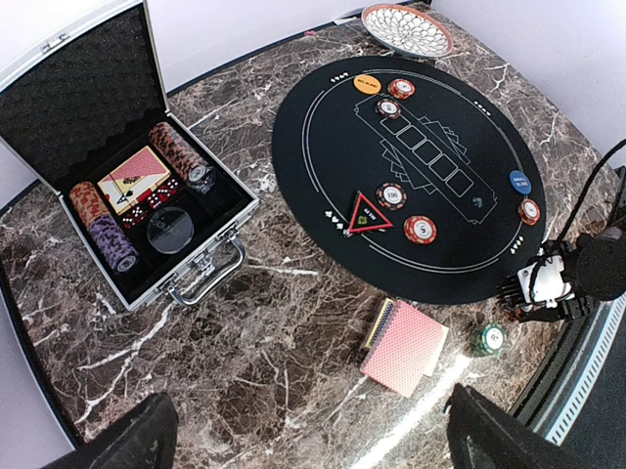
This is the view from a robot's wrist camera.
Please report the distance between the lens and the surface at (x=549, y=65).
62.2 cm.
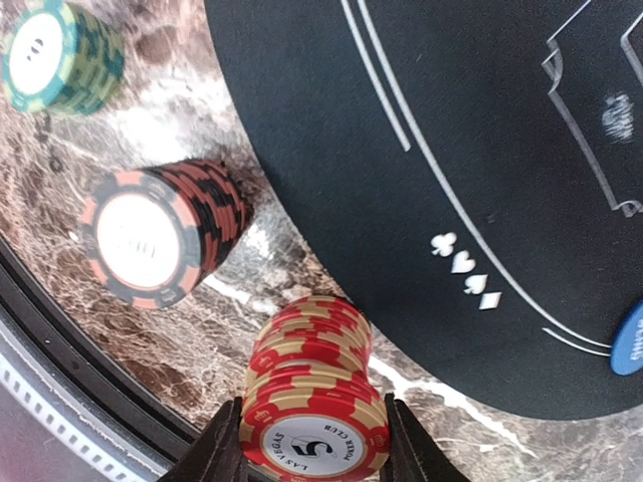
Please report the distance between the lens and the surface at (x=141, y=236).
8.4 cm.
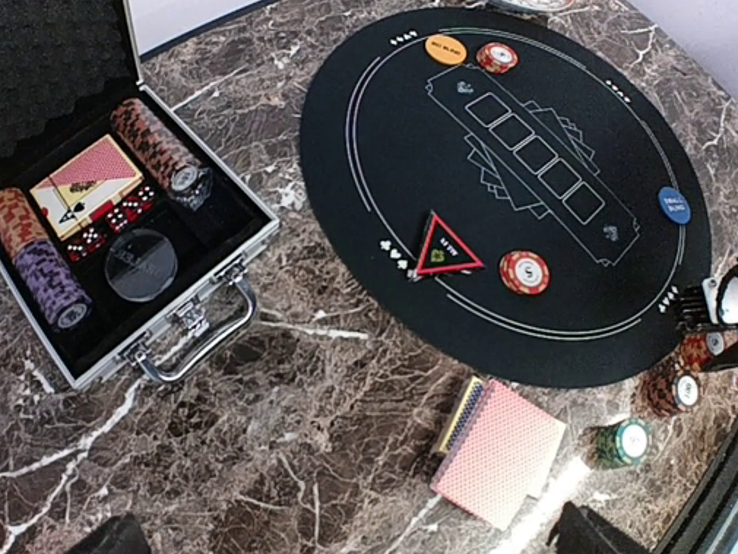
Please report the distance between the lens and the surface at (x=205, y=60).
48.6 cm.
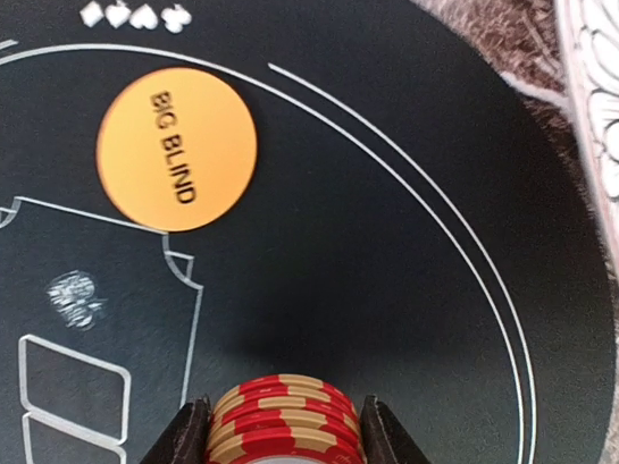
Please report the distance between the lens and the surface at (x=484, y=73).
11.4 cm.
